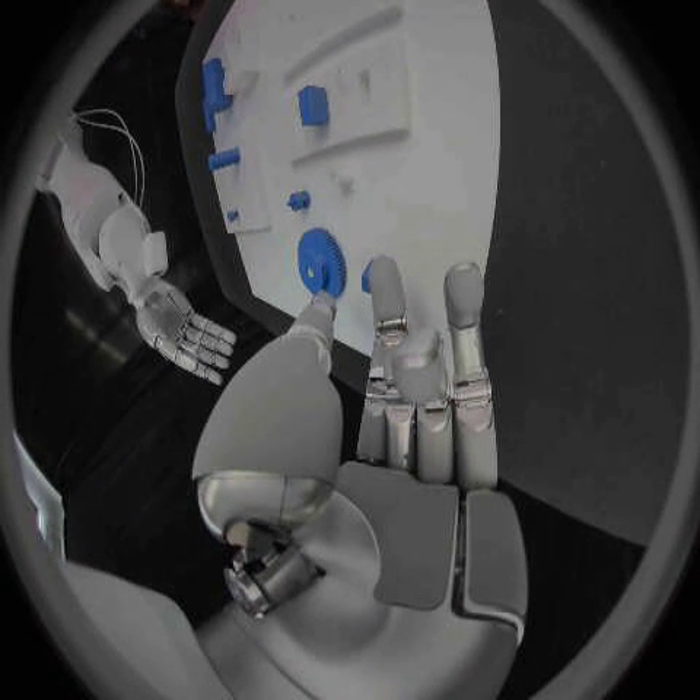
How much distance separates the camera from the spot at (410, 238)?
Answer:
13.0 cm, roughly.
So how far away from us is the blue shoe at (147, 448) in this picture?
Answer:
I can't see the blue shoe here.
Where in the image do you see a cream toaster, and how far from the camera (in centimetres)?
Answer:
I can't find the cream toaster in this picture.
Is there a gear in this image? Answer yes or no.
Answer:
Yes
